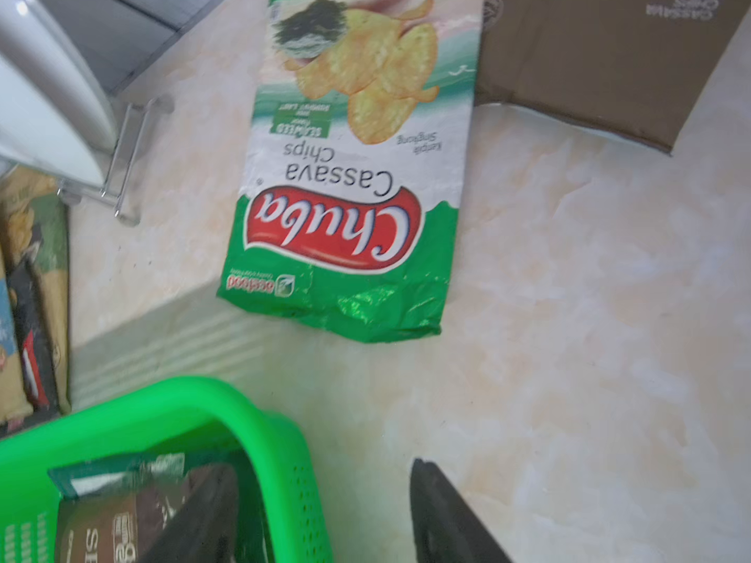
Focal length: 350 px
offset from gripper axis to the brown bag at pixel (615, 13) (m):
0.153 to the right, then 0.117 up
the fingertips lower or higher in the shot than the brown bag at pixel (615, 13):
lower
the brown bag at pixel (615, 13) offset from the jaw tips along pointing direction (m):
0.162
